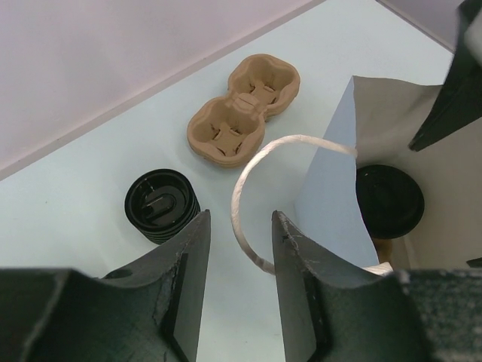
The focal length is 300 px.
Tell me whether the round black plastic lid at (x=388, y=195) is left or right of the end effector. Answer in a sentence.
To center on the round black plastic lid at (x=388, y=195), the arm must translate right.

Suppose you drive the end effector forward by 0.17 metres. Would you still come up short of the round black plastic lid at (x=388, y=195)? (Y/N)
N.

